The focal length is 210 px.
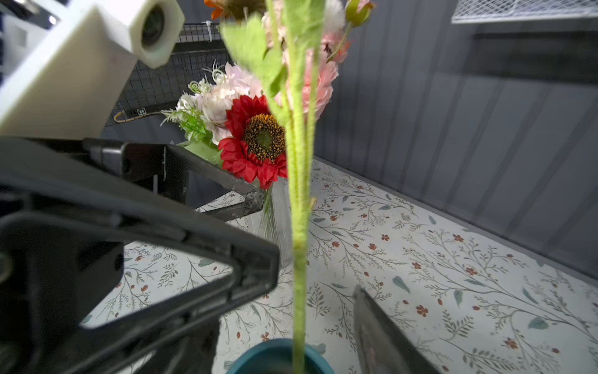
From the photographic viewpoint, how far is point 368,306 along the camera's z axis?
7.9 cm

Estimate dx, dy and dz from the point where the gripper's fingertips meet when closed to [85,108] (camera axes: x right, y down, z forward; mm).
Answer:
(-95, -83, 5)

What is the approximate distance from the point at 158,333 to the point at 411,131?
0.58 meters

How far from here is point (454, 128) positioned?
0.44 meters

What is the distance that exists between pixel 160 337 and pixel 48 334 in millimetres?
27

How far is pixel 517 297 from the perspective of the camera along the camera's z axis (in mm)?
338

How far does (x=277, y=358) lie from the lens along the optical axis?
125mm

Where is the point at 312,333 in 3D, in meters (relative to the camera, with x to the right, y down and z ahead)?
(0.037, 0.214, 0.316)

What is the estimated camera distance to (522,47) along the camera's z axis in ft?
1.10

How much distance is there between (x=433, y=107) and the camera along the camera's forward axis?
1.503ft

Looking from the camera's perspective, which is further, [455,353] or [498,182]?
[498,182]

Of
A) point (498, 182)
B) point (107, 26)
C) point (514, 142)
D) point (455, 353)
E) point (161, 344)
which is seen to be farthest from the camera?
point (498, 182)

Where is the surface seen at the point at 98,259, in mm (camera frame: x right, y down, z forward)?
(-81, 31, 89)

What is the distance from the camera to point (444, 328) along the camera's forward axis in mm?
309

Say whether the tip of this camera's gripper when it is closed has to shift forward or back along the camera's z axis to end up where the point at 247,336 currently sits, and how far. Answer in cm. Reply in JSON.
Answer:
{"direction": "forward", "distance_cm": 22.4}

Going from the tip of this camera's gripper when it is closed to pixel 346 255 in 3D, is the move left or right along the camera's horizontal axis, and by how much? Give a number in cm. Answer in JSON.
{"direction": "right", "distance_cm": 11.8}

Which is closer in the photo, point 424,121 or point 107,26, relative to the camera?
point 107,26

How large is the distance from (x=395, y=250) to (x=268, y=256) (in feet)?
1.42

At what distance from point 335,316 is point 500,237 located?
1.363ft

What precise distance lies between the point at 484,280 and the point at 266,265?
0.47 metres

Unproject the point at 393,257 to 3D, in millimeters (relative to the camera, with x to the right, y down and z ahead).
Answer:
(206, 138, 409)

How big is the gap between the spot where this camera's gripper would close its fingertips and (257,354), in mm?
51

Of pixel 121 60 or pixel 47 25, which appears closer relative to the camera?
pixel 47 25

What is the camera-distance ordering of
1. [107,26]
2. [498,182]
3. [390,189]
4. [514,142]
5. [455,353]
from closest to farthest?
[107,26]
[455,353]
[514,142]
[498,182]
[390,189]

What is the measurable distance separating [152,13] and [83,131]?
64mm

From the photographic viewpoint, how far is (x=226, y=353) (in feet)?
0.99

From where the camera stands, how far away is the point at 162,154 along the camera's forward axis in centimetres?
15.2
